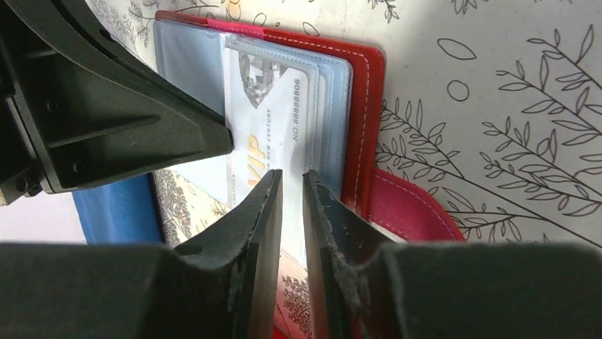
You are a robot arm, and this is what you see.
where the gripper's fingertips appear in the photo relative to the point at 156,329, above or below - Above
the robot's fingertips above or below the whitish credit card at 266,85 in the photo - Below
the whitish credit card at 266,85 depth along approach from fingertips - 3.2 cm
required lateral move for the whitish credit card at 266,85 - Left
